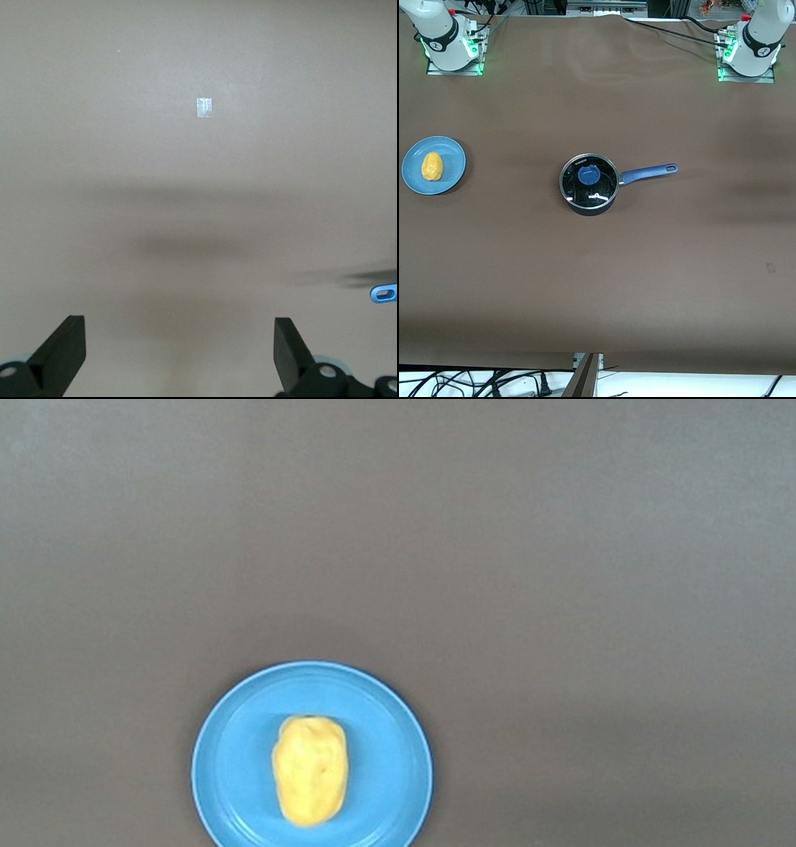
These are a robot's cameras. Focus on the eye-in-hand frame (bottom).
To grasp the potato at column 310, row 771, the gripper must open about 0.058 metres.
Along the camera's viewing axis, the potato at column 310, row 771 is 0.517 metres out.
The estimate for the length of the potato at column 310, row 771 is 0.088 metres.
